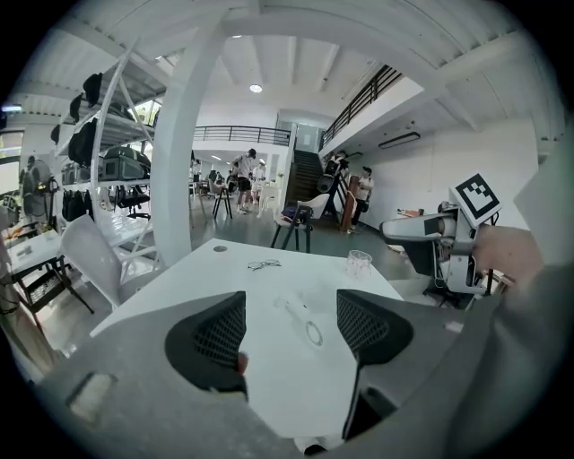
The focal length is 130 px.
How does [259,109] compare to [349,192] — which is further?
[259,109]

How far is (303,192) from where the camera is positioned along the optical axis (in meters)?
3.844

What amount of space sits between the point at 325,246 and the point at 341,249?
26.2 cm

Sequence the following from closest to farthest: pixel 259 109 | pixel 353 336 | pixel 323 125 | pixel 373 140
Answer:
pixel 353 336
pixel 373 140
pixel 259 109
pixel 323 125

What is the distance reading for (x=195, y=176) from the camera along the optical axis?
1.804 metres

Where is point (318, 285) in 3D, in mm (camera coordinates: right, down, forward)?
(99, 200, 417)

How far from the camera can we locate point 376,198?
345.4 cm

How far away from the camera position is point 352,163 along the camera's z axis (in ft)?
15.372

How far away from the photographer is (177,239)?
3.032ft

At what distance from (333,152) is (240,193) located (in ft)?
11.317

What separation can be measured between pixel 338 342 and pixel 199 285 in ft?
1.240

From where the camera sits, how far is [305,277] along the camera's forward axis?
0.452 meters

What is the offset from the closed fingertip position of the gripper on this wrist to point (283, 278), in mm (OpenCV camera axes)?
(-24, 125, 320)

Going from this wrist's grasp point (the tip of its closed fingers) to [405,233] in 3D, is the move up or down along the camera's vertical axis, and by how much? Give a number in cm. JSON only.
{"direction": "up", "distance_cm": 4.1}

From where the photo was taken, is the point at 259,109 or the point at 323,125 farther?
the point at 323,125

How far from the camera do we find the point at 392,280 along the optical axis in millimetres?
1300

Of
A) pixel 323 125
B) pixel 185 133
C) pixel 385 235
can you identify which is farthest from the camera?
pixel 323 125

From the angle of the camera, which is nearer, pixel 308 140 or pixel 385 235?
pixel 385 235

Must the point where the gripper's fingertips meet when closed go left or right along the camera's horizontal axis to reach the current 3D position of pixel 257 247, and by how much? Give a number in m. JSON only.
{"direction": "left", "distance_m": 0.151}

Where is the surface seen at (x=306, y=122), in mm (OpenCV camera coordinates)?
(845, -4968, 5613)

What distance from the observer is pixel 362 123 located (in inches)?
86.78

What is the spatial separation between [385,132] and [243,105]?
19.179 feet

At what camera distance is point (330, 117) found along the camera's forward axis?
5313 mm

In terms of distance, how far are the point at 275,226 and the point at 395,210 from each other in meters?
2.842

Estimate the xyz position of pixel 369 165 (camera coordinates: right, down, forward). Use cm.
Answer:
(253.1, -187.8, 371.1)

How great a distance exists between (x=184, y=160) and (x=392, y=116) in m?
2.887

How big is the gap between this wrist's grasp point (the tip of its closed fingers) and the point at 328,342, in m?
0.239
